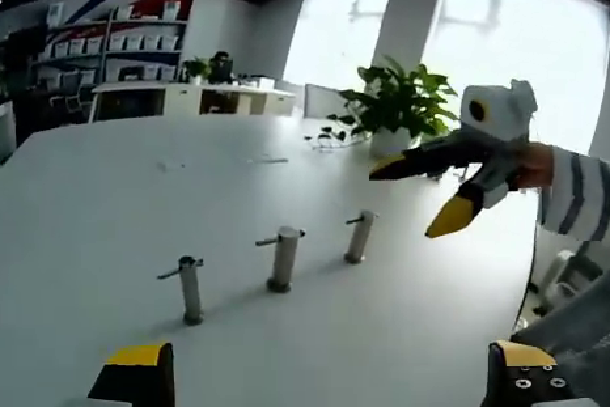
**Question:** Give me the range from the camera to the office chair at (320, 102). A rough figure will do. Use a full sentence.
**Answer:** The office chair at (320, 102) lies at roughly 66 inches from the camera.

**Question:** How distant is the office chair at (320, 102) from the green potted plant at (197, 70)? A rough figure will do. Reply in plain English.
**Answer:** Straight-line distance, the green potted plant at (197, 70) to the office chair at (320, 102): 77 inches.

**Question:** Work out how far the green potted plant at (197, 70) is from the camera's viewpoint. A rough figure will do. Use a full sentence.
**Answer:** The distance from the camera to the green potted plant at (197, 70) is 100 inches.

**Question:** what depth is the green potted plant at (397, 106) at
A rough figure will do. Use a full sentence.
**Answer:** The green potted plant at (397, 106) has a depth from the camera of 32 inches.

